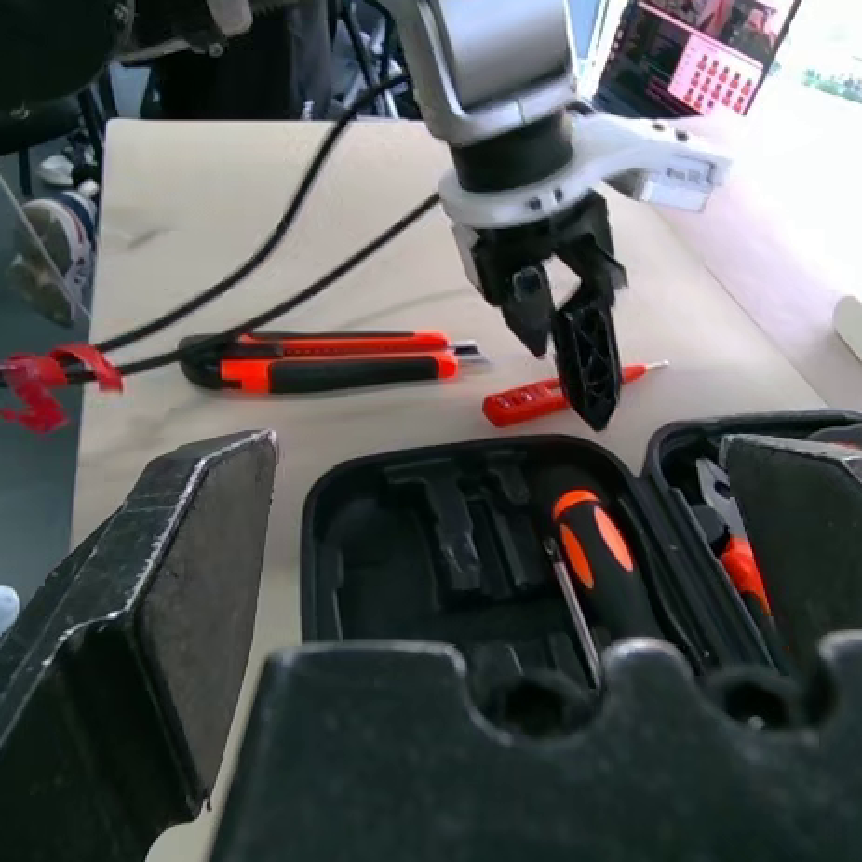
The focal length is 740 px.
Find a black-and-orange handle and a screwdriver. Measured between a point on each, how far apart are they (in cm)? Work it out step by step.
Black-and-orange handle: at (600, 559), depth: about 28.1 cm
Screwdriver: at (529, 401), depth: about 35.5 cm
Gap across the image: about 6.6 cm
Depth gap = 35.5 - 28.1 = 7.4 cm
Total distance = sqrt(gap across the image^2 + depth gap^2) = sqrt(6.6^2 + 7.4^2) = 9.9 cm
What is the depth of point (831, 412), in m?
0.349
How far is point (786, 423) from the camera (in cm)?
34.1
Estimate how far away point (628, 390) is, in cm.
38.1
